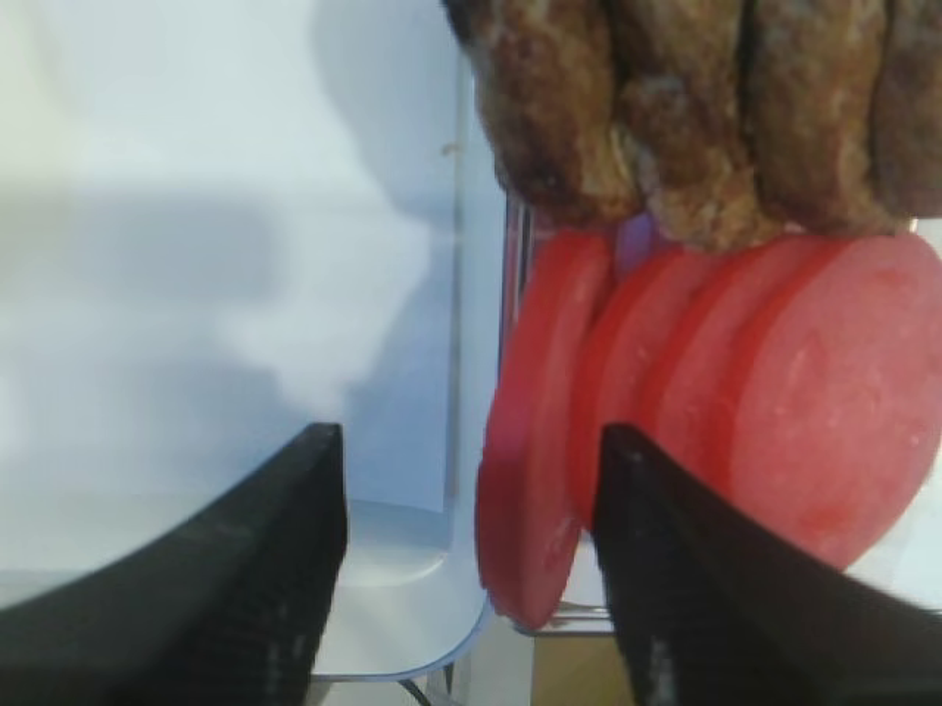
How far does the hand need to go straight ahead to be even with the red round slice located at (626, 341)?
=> Around 1.3 inches to go.
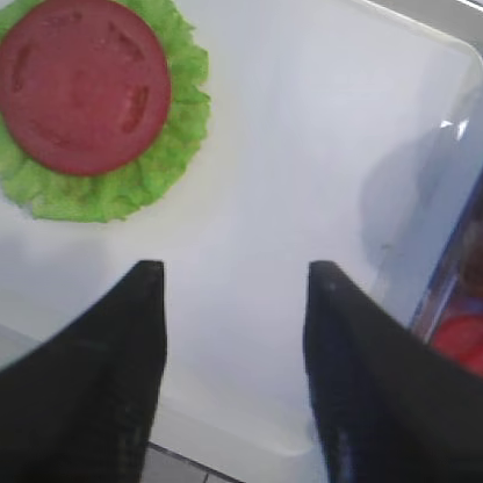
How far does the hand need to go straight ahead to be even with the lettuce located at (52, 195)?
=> Around 6.0 inches to go.
